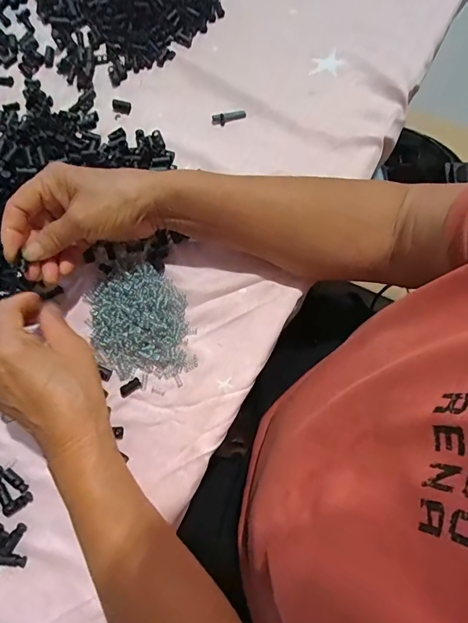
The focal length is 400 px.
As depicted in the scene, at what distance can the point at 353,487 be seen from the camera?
0.835ft

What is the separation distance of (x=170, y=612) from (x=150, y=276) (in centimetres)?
25.7

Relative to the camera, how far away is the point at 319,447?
0.306m

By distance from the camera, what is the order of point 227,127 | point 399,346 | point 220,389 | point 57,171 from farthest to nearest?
point 227,127
point 220,389
point 57,171
point 399,346

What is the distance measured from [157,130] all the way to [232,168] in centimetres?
8.6

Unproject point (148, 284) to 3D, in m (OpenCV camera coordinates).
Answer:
(-0.080, -0.025, 0.372)

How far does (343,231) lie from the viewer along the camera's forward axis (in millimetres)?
334

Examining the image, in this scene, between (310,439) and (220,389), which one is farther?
(220,389)

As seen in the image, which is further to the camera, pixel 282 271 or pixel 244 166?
pixel 244 166

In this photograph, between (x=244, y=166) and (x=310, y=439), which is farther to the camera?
(x=244, y=166)

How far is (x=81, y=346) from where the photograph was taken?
12.30 inches

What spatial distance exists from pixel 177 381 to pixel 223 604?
17.3cm

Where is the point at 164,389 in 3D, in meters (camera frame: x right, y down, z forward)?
(-0.064, 0.073, 0.370)

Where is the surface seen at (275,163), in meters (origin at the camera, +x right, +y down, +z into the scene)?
(0.043, -0.156, 0.418)

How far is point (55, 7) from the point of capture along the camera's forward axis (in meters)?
0.433

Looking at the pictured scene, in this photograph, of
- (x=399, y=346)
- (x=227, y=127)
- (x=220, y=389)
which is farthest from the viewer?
(x=227, y=127)

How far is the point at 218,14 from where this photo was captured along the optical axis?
0.434 metres

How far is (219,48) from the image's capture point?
1.393 feet

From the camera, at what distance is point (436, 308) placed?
26.3 centimetres

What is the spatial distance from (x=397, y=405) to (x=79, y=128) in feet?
1.298

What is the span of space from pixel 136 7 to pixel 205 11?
2.88 inches

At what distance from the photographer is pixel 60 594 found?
337 millimetres
